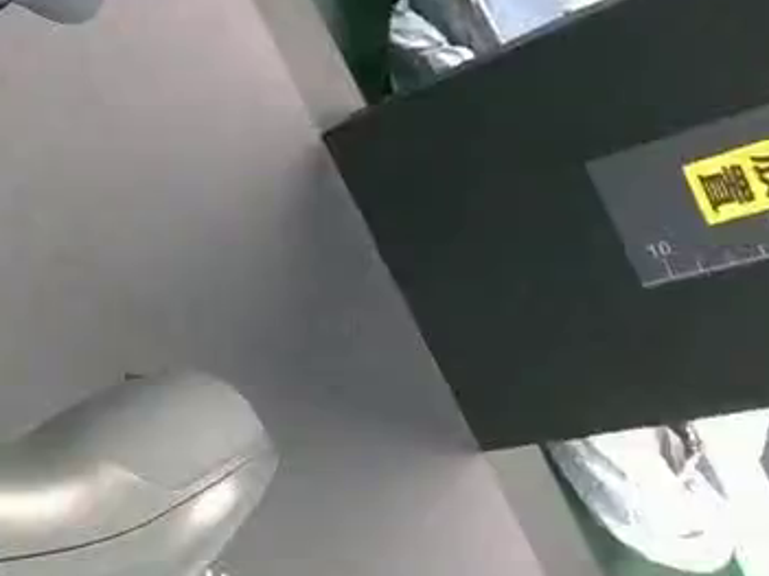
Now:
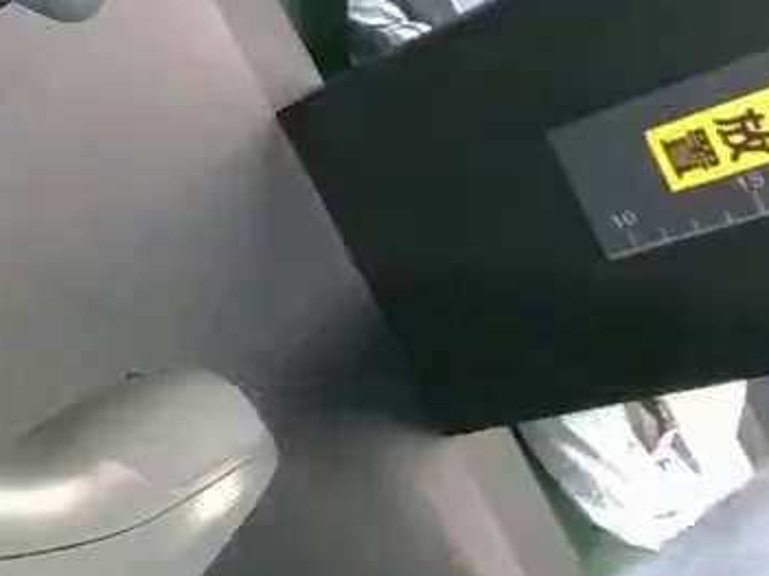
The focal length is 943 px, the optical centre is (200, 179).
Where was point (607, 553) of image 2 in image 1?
[632, 569]
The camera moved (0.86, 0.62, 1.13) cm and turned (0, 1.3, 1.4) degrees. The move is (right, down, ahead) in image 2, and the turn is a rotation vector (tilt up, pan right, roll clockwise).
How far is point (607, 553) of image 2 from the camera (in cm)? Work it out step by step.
Match in image 1: (632, 569)
Lens distortion: small
With the camera's turn undone = (632, 569) rotated by (0, -1.3, -1.4) degrees = (616, 555)
Parallax in x = 616 - 607 = 9 px, too small to triangulate
Depth by eye ≈ 44.0 cm
